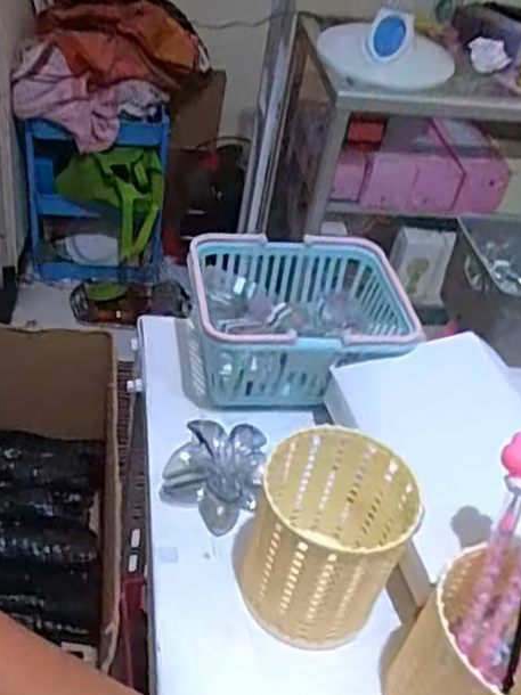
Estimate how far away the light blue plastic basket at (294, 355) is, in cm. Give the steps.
Edges: (190, 321), (419, 321)
Actual size ≈ 17.8 cm
Apparent size = 419 - 190 = 229 px
Focal length ≈ 730 px
Distance = focal length · actual size / apparent size = 730 · 17.8 / 229 = 56.7 cm
